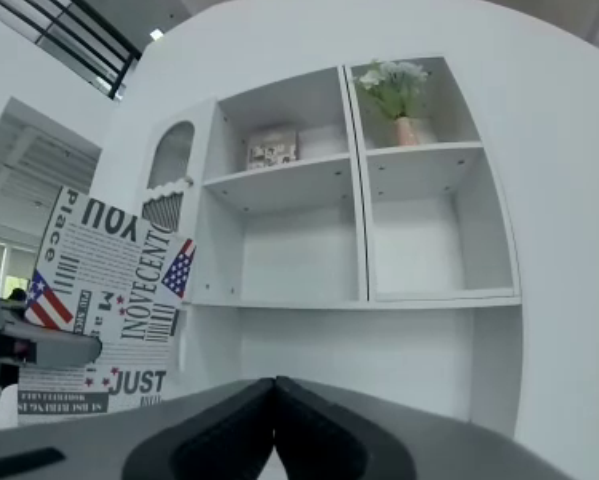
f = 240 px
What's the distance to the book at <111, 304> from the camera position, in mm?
about 192mm

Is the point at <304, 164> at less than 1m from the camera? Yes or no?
yes

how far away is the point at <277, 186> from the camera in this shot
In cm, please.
about 63cm

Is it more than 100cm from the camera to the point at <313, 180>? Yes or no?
no

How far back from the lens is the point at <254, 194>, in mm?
about 669mm

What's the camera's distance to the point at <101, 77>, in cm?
about 152cm

